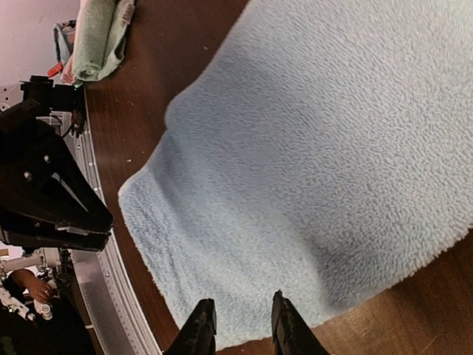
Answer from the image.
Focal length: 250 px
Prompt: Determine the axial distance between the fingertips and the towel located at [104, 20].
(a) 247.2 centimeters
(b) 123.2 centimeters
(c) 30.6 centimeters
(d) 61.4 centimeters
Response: (c)

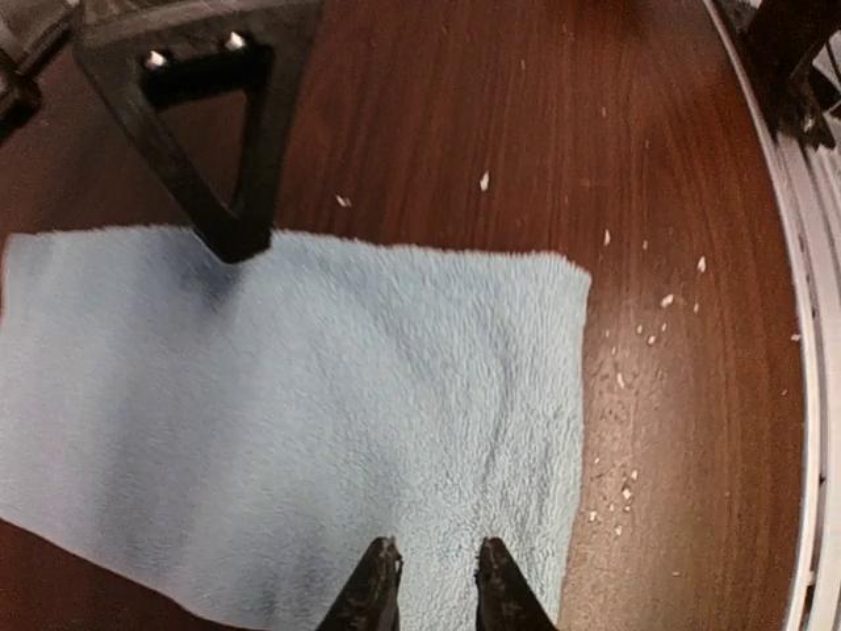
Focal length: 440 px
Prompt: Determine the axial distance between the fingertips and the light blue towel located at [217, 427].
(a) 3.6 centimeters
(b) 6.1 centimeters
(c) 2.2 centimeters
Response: (b)

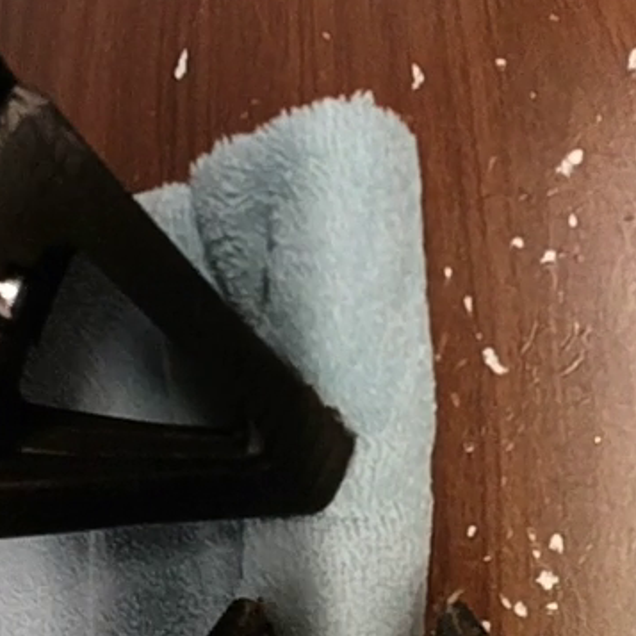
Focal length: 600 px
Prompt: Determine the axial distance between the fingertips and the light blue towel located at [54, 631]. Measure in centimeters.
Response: 0.9 centimeters

